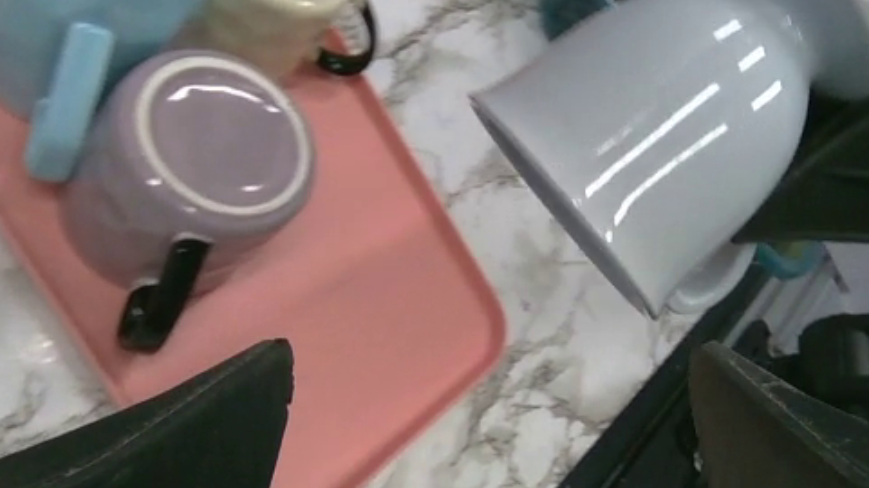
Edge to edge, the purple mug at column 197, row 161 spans 8 cm.
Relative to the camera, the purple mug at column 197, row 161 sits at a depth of 27 cm.
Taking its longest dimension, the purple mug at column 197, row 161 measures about 11 cm.
